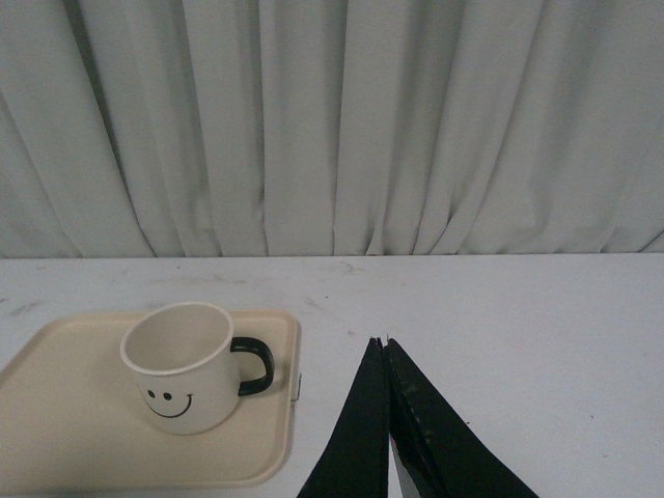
### Compared with the plate at pixel (61, 435), is the point at (161, 125) farther from the camera? Reply YES or NO.
YES.

### Say the depth of the point at (225, 59). (Unit: centimeters) Leave out the unit.
45.4

### I need to know: is the point at (237, 64) nearer the camera than the point at (540, 143) is? Reply YES or NO.
YES.

### How far does the camera sit from the point at (641, 360)? (Unit: centimeters) Leave out the unit.
45.0

